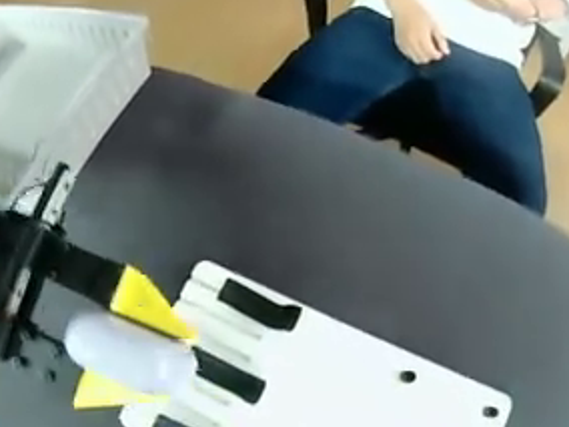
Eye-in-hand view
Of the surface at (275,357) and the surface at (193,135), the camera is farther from the surface at (193,135).
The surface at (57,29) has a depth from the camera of 47 centimetres.
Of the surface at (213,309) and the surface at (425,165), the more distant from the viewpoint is the surface at (425,165).
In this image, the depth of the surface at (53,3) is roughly 184 centimetres.
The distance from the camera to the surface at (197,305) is 34 centimetres.
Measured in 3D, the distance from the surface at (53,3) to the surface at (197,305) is 228 centimetres.
